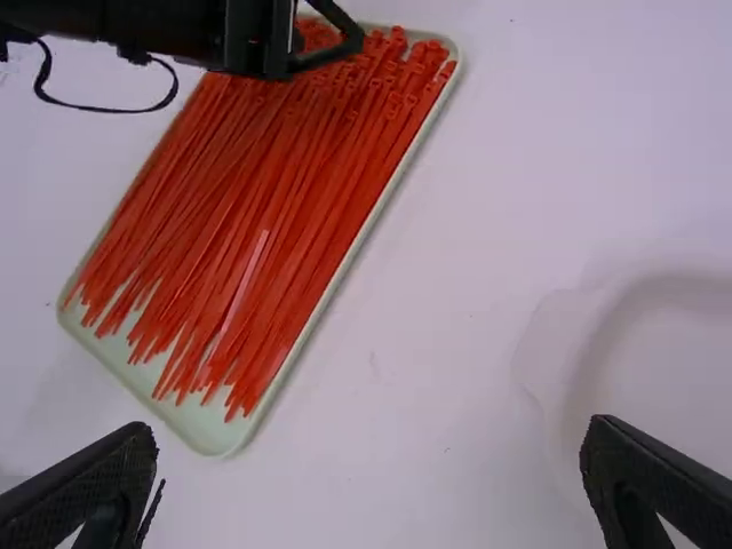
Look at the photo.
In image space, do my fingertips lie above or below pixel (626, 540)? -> The fingertips appear above pixel (626, 540) in the image.
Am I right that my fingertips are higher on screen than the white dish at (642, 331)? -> No.
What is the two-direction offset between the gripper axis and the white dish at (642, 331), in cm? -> You'd move 15.4 centimetres to the right and 6.3 centimetres down.
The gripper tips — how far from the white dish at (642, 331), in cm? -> Something like 22.0 centimetres.
